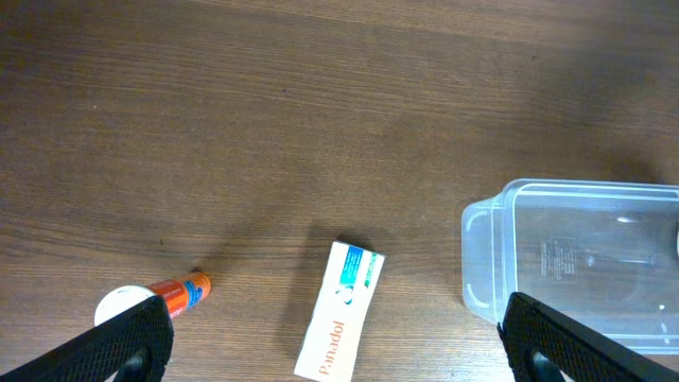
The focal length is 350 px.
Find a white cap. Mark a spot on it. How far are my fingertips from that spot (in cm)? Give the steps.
Where the fingertips would meet: at (337, 313), depth ≈ 9.5 cm
White cap: at (128, 295), depth ≈ 19.2 cm
Ahead = object depth - fingertip depth = 19.2 - 9.5 = 9.7 cm
Right of the fingertips ≈ -11.8 cm
Down from the fingertips ≈ 2.5 cm
Distance = √(ahead² + right² + down²) = √(9.7² + (-11.8)² + 2.5²) = 15.5 cm
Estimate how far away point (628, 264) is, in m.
0.381
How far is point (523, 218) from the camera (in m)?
0.374
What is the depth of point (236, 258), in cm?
33.2
